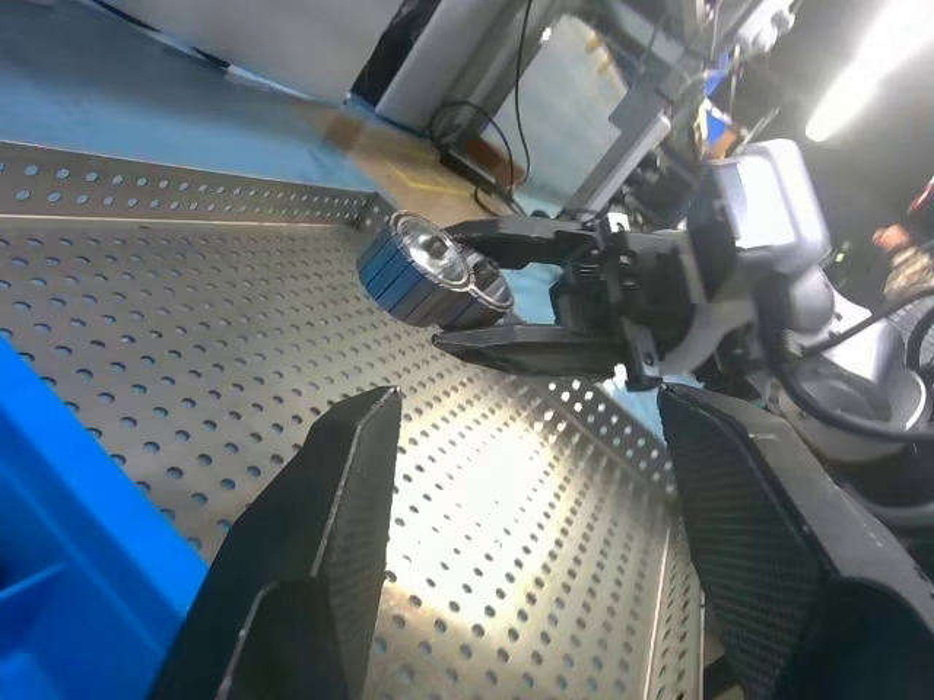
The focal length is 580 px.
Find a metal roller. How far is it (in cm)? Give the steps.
Position in the image: (416, 273)
Edges: (374, 240), (465, 309)
Size in pixels = √((465 - 374)² + (309 - 240)²) = 114 px
Actual size ≈ 4.1 cm
Depth = focal length · actual size / size in pixels = 580 · 4.1 / 114 = 20.9 cm
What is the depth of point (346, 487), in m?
0.072
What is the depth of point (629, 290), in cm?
23.0
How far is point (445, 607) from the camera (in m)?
0.253
